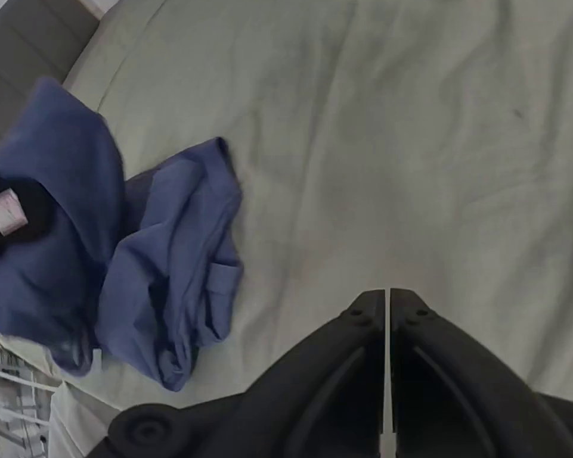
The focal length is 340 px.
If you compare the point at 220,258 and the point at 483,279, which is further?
the point at 220,258

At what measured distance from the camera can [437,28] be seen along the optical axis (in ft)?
0.680

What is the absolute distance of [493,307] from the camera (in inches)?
5.75

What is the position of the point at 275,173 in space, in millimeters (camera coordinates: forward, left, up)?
(248, 9, 40)

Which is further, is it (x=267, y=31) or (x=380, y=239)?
(x=267, y=31)

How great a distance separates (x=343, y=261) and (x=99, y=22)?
53.75 inches

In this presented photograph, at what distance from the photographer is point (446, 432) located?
0.218 feet

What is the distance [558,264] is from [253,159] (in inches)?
8.71

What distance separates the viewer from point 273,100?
275mm

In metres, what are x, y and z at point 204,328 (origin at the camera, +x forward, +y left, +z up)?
(0.230, 0.058, -0.069)

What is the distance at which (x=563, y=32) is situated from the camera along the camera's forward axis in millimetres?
149

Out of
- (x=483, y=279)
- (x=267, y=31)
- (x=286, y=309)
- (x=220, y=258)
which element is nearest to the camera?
(x=483, y=279)

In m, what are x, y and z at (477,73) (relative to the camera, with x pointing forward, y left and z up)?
(0.180, -0.123, 0.101)

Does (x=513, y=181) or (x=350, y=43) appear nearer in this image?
(x=513, y=181)

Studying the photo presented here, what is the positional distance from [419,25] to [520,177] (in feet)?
0.503

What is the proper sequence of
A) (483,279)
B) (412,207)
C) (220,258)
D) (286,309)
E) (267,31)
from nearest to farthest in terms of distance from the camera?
(483,279), (412,207), (286,309), (220,258), (267,31)

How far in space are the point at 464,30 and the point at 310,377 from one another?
9.81 inches

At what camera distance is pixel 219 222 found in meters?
0.248

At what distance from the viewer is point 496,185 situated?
0.520ft

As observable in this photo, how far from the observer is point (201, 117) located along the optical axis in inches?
12.88

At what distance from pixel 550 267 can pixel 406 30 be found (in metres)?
0.207

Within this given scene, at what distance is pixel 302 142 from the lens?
0.242 metres

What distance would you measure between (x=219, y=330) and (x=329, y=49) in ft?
0.785
